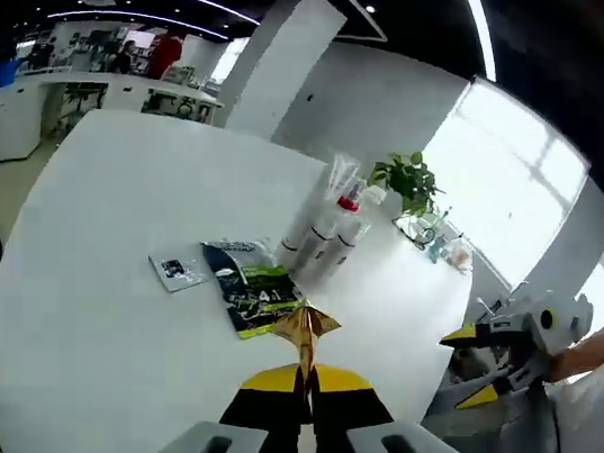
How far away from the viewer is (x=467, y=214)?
2.039m

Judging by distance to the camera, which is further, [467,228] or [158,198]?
[467,228]

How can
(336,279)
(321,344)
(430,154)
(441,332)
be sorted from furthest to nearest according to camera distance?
1. (430,154)
2. (441,332)
3. (336,279)
4. (321,344)

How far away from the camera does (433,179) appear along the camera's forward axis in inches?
42.62

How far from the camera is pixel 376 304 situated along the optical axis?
1.307 ft

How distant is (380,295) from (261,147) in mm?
781

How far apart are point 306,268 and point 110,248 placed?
0.263 meters

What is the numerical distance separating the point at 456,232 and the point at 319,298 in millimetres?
2283

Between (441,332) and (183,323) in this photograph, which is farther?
(441,332)

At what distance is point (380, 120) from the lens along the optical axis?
2.635m

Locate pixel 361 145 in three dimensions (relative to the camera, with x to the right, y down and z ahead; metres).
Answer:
(0.732, -1.023, 2.788)

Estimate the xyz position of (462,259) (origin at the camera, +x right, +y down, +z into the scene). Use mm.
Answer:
(1026, 176, 1257)

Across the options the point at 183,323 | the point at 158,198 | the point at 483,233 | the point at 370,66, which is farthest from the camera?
the point at 370,66

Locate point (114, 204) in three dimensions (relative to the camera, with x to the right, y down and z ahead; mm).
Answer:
(-272, -43, 266)

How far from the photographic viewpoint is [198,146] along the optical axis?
2.047 ft

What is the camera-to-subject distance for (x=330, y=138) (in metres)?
3.064

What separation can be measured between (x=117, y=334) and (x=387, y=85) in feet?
10.954

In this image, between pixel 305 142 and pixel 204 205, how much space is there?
10.389 feet

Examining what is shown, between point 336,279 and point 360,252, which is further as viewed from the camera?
point 360,252

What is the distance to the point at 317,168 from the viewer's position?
3.918 ft

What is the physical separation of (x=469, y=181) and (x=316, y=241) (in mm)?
2494

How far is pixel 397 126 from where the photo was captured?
2.508 m

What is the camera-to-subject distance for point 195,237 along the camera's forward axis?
0.306 metres
